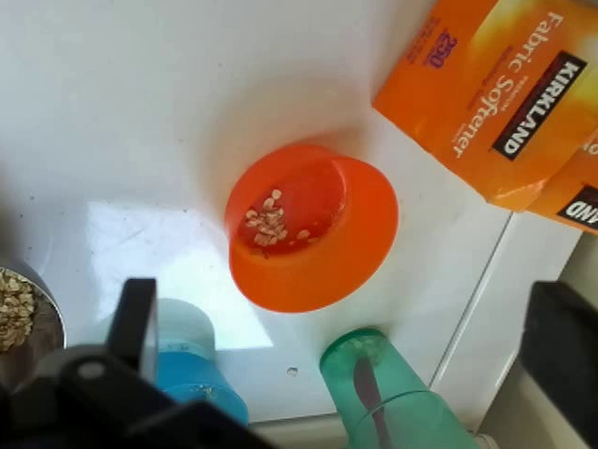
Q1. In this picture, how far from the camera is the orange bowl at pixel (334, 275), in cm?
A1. 48.3 centimetres.

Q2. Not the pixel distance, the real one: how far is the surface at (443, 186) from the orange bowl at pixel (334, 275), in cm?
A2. About 11.5 centimetres, straight-line.

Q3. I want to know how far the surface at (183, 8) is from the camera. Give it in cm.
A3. I'd estimate 38.6 centimetres.

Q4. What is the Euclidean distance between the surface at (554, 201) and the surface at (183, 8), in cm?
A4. Roughly 22.5 centimetres.

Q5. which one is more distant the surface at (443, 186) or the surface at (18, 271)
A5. My answer is the surface at (443, 186).

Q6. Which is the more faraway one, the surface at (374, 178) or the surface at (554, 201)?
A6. I'd go with the surface at (374, 178).

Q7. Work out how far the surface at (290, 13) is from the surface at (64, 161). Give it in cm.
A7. My estimate is 16.3 centimetres.

